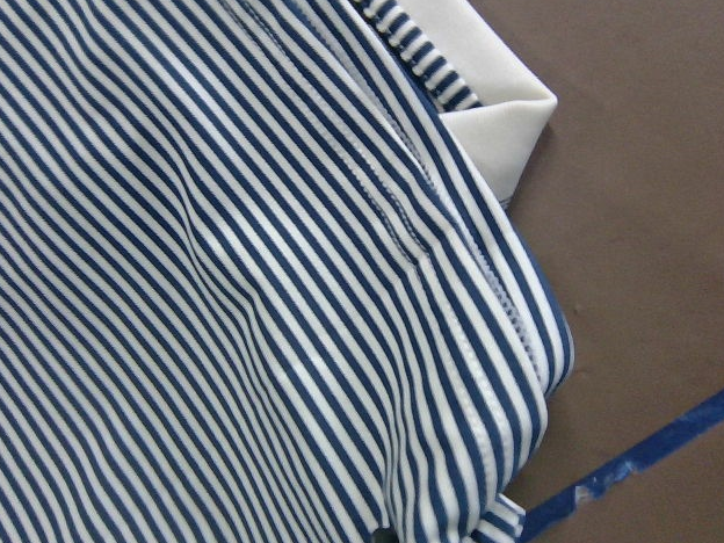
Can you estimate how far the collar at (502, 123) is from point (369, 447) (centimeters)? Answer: It's about 11.8 centimeters.
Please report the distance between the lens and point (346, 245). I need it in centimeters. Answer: Roughly 18.3 centimeters.
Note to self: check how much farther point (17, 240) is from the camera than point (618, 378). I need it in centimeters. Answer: It's 3.8 centimeters farther away.
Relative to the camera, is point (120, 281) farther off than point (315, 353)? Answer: yes
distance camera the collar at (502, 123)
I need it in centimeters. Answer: It's about 18.4 centimeters away.
